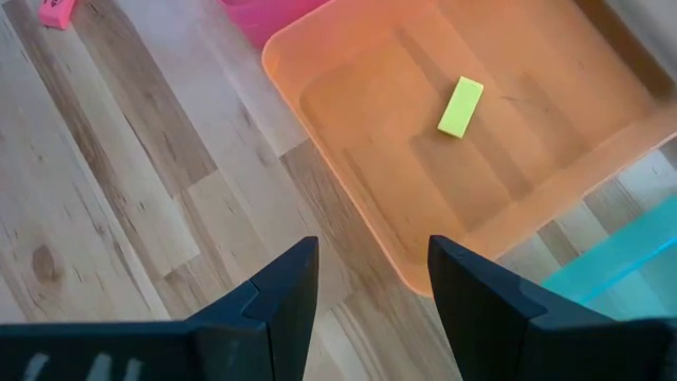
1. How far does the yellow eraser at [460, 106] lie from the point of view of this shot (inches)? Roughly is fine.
~10 inches.
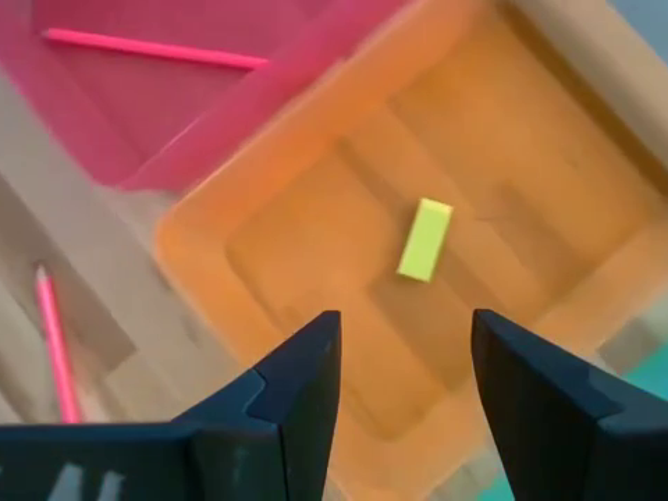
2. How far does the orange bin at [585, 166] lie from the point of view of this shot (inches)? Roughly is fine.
~11 inches.
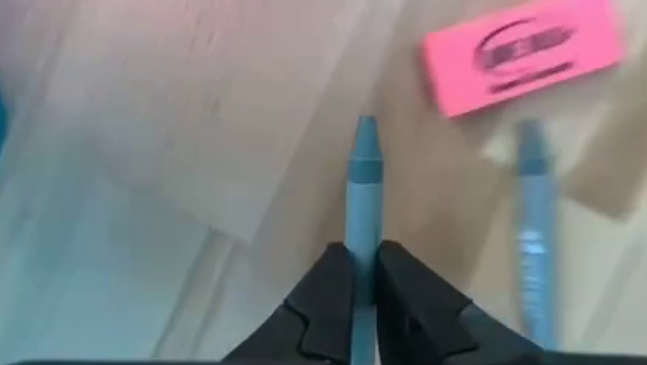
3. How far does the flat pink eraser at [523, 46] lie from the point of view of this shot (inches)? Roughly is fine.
~5 inches.
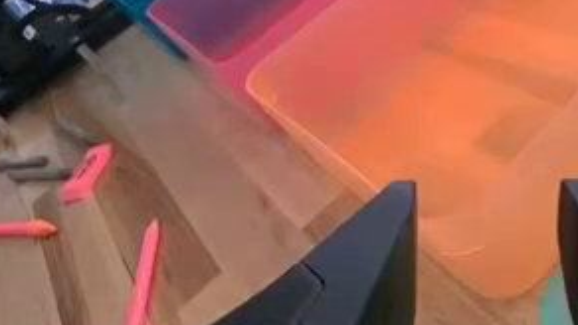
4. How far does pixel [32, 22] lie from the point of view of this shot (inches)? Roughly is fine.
~29 inches.
